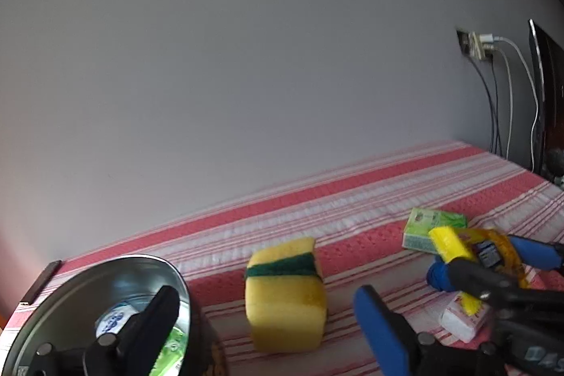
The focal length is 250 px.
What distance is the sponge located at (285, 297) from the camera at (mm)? Along the camera's viewing axis, the sponge located at (285, 297) is 129 mm out.
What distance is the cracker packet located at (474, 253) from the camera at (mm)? Along the camera's viewing axis, the cracker packet located at (474, 253) is 107 mm out.
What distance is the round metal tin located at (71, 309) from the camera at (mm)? Along the camera's viewing axis, the round metal tin located at (71, 309) is 199 mm out.
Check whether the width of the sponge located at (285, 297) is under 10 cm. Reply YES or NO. YES
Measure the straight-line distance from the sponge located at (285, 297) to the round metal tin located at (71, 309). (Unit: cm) The distance from the sponge located at (285, 297) to the round metal tin located at (71, 309) is 24.5 cm.
